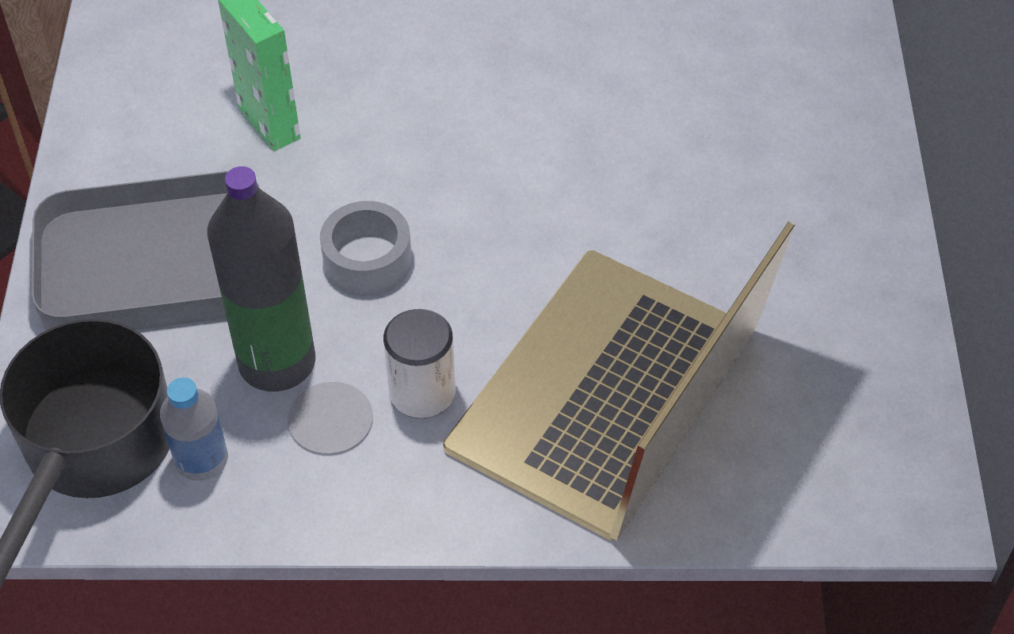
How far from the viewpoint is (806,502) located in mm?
1809

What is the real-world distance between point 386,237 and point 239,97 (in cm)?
28.1

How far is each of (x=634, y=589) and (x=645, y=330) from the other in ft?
3.174

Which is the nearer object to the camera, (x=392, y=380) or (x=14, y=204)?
(x=392, y=380)

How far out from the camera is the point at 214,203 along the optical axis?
2055 mm

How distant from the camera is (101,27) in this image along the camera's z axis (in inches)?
88.17

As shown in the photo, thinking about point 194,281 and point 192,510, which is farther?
point 194,281

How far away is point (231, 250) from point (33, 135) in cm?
183.8

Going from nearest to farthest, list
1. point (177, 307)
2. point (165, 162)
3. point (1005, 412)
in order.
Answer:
point (1005, 412) → point (177, 307) → point (165, 162)

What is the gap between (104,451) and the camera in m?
1.750

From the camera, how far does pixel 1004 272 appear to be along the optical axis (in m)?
1.737

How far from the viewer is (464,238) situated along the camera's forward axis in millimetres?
2024

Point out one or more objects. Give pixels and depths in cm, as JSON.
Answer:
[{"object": "box", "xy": [261, 70], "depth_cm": 199.5}, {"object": "pot", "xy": [81, 410], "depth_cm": 187.9}]

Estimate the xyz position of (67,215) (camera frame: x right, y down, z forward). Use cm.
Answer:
(-52.7, -12.2, 204.6)

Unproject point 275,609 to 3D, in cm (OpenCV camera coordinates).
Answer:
(-37.7, 47.5, 277.5)

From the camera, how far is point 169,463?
1.842 meters

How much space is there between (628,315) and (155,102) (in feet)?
2.225

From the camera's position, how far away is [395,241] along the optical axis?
2.006m
